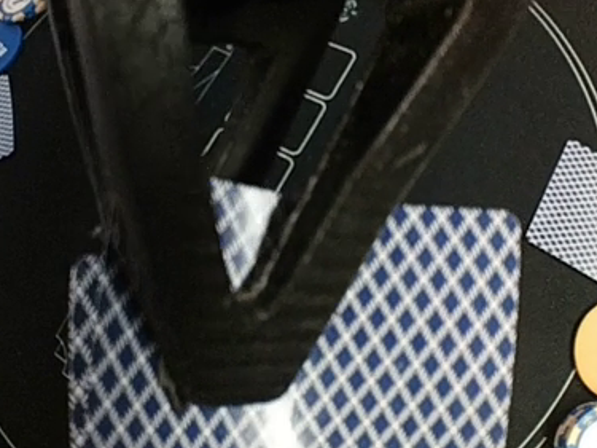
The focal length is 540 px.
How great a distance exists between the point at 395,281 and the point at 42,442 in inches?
9.66

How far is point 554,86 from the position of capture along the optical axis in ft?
0.861

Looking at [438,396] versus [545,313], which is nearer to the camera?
[438,396]

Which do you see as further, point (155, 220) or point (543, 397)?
point (543, 397)

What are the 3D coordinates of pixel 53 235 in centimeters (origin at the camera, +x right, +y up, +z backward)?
(-13.4, -0.7, -27.3)

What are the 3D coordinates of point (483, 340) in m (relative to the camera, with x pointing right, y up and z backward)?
(0.027, -0.017, -0.074)

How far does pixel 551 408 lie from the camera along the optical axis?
21.7 cm

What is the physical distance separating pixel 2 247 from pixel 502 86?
0.292m

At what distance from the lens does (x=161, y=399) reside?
66 millimetres

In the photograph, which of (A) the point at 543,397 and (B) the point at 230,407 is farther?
(A) the point at 543,397

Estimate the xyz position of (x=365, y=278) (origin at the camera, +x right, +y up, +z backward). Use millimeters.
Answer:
(9, -7, -73)

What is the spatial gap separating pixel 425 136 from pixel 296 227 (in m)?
0.020

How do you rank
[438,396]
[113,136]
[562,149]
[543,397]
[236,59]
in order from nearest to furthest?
[113,136] < [438,396] < [543,397] < [562,149] < [236,59]

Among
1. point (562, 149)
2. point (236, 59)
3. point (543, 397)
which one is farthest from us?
point (236, 59)

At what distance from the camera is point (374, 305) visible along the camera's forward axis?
73 millimetres

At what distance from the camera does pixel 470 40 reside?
0.062 metres

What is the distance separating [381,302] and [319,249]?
0.046 ft

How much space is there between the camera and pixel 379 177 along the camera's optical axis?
6.5 cm

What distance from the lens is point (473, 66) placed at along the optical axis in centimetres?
6.4

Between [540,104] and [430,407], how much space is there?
0.236 metres

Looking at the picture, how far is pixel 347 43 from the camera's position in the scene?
0.933ft

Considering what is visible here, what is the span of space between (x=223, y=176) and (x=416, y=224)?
1.93 inches

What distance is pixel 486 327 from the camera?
0.075m
